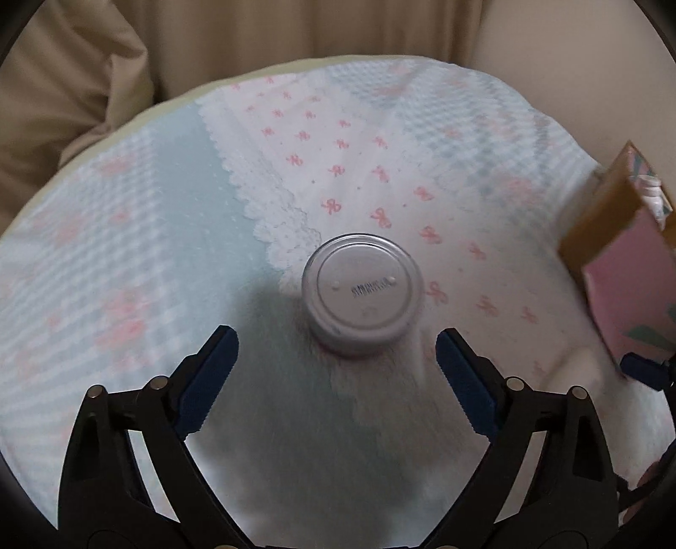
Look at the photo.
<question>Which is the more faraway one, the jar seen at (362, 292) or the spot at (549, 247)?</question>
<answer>spot at (549, 247)</answer>
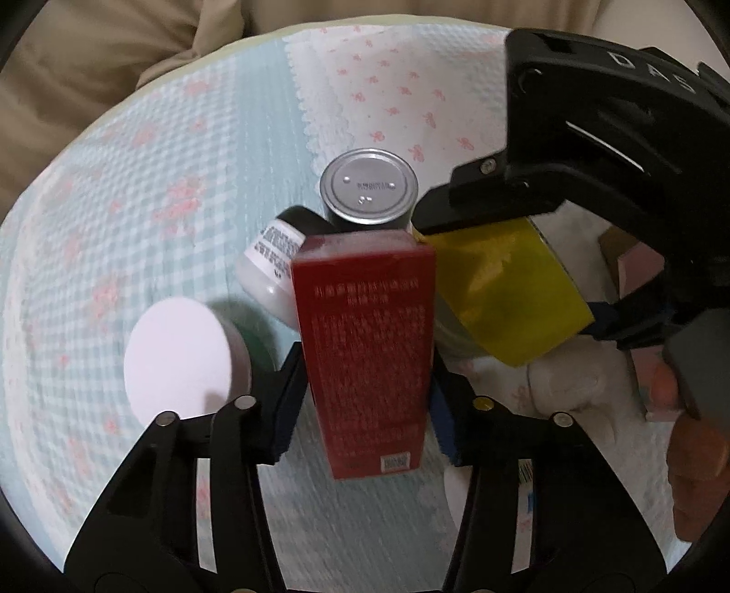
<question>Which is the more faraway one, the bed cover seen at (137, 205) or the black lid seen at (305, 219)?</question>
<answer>bed cover</answer>
